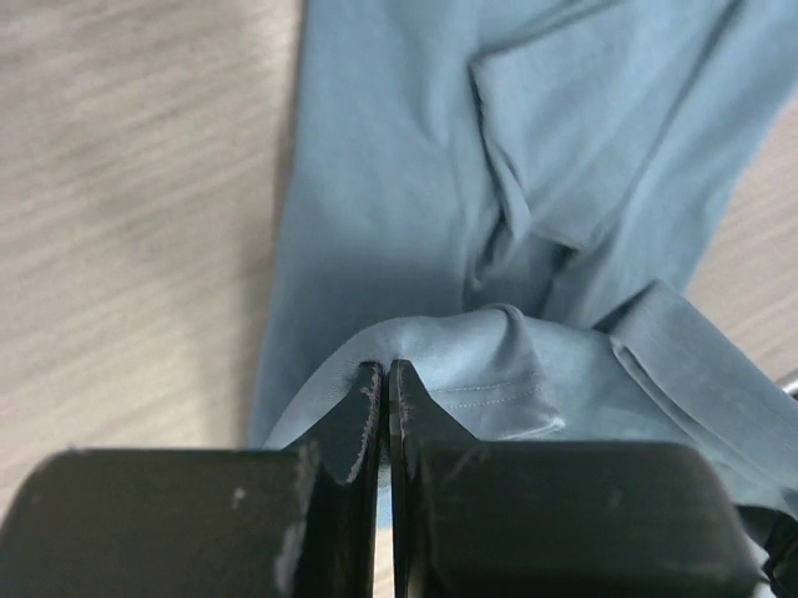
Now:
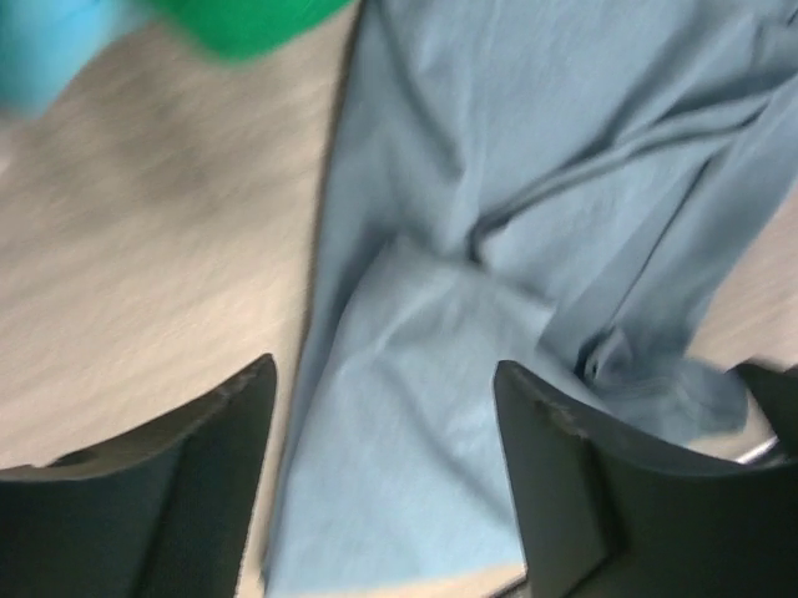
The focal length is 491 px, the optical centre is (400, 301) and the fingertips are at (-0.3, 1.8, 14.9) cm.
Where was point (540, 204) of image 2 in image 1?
[543, 39]
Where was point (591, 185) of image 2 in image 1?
[598, 19]
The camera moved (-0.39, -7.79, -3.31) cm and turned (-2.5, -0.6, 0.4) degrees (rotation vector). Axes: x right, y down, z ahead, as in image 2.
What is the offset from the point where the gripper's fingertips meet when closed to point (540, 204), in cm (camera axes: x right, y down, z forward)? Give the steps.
Match in image 1: (543, 39)
Lens distortion: small
With the camera's turn undone = (543, 39) rotated by (2.5, 0.6, -0.4) degrees = (550, 9)
Shift in y = 9 − 204 = -195 px
Pixels from centre = 9 − 301 = -292 px
Depth = (focal length × move down − pixels from centre × move ahead) / shift = (491 × (-7.79) − (-292) × (-3.31)) / (-195) = (-3824.89 − 966.52) / (-195) = -4791.41 / (-195) = 24.6 cm
Right of the camera = (x − centre x) × depth / focal length = (540 − 400) × 24.6 / 491 = 7.0 cm
Down from the camera = (y − centre y) × depth / focal length = (204 − 301) × 24.6 / 491 = -4.9 cm
Offset = (right, down, depth) − fingertips = (7.0, -4.9, 24.6) − (-0.3, 1.8, 14.9) = (7.3, -6.7, 9.7) cm
Would closing now pinch that exact spot? no
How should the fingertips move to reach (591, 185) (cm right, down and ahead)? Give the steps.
Match in image 1: (598, 19)
Lens distortion: small
With the camera's turn undone = (598, 19) rotated by (2.5, 0.6, -0.4) degrees = (607, -13)
Shift in y = -13 − 185 = -198 px
Pixels from centre = -13 − 301 = -314 px
Depth = (focal length × move down − pixels from centre × move ahead) / shift = (491 × (-7.79) − (-314) × (-3.31)) / (-198) = (-3824.89 − 1039.34) / (-198) = -4864.23 / (-198) = 24.6 cm
Right of the camera = (x − centre x) × depth / focal length = (591 − 400) × 24.6 / 491 = 9.6 cm
Down from the camera = (y − centre y) × depth / focal length = (185 − 301) × 24.6 / 491 = -5.8 cm
Offset = (right, down, depth) − fingertips = (9.6, -5.8, 24.6) − (-0.3, 1.8, 14.9) = (9.9, -7.6, 9.7) cm
Would closing now pinch that exact spot? no
